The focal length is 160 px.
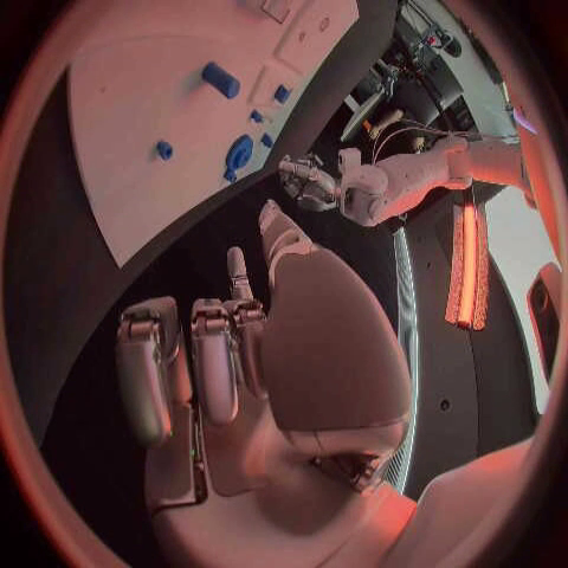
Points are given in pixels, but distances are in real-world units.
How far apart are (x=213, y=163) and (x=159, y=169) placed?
0.109 meters

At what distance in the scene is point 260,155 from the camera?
0.340 metres

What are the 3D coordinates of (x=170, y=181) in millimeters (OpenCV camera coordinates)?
(-140, -107, 163)

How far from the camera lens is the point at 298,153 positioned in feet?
1.923

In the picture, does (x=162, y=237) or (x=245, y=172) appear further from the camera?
(x=245, y=172)

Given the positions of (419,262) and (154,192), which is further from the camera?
(419,262)

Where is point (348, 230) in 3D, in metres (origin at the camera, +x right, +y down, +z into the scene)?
(0.678, -0.422, 1.441)

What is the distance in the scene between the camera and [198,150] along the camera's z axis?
0.169m

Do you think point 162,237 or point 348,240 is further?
point 348,240

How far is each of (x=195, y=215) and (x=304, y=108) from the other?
340 mm

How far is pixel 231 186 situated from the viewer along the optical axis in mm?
350

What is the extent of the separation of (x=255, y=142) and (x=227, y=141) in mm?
89

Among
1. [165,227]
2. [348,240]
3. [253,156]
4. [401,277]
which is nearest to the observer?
[165,227]

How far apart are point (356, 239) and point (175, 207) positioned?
1609 mm

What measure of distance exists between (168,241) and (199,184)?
0.115m

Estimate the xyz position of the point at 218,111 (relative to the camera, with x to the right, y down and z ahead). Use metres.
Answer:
(-0.074, -0.169, 0.143)

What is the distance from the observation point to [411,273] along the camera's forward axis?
1717mm

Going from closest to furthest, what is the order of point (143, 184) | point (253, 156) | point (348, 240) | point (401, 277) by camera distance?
1. point (143, 184)
2. point (253, 156)
3. point (348, 240)
4. point (401, 277)

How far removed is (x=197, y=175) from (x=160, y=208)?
0.069 meters

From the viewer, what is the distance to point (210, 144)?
180mm

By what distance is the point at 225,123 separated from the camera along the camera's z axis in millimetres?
171

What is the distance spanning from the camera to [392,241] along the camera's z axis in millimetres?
2174

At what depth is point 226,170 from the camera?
0.265 m
